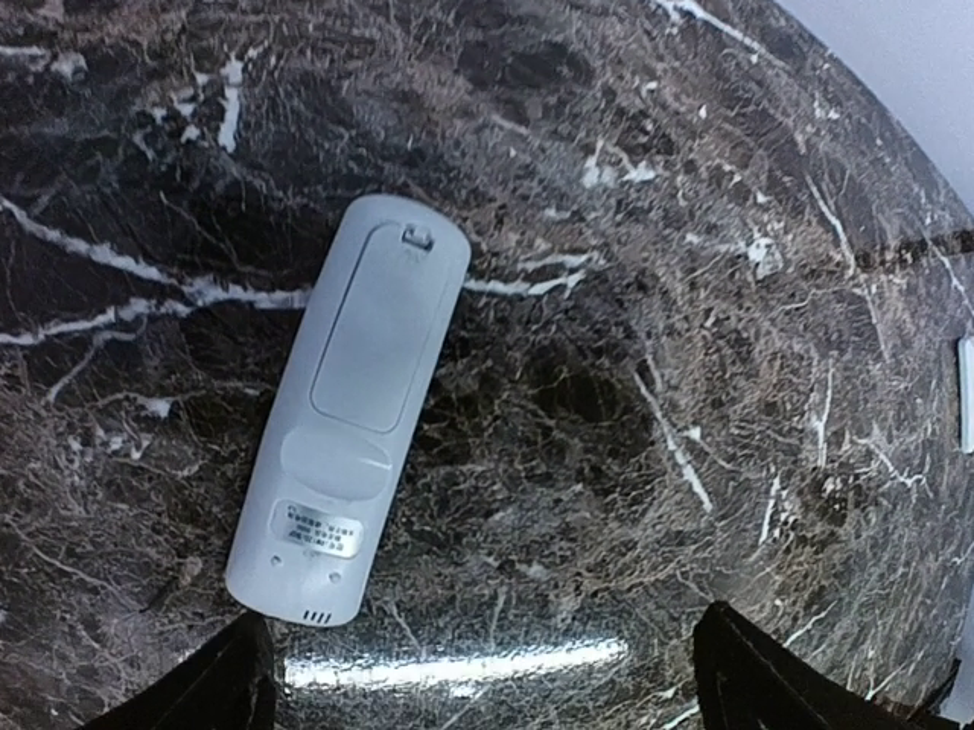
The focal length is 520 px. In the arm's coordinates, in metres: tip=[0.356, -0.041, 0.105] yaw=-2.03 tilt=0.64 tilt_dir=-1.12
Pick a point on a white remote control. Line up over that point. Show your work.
White remote control: pixel (340, 426)
Going straight down, the gripper lands at: (380, 543)
Offset right in the picture ≈ -0.016 m
Offset up in the picture ≈ 0.042 m
Picture right, in the arm's axes = (cos(yaw), sin(yaw)) = (cos(-2.03), sin(-2.03)) = (-0.443, -0.896)
Picture up, in the arm's axes = (-sin(yaw), cos(yaw)) = (0.896, -0.443)
Move = offset right × picture right + offset up × picture up = -0.016 × (-0.443, -0.896) + 0.042 × (0.896, -0.443) = (0.045, -0.004) m
Target = tip + move = (0.356, -0.041) + (0.045, -0.004) = (0.401, -0.045) m
Length of the move = √(0.045² + (-0.004)²) = 0.045 m
Already lined up (within 0.02 m)? 0.045 ≥ 0.02, so no
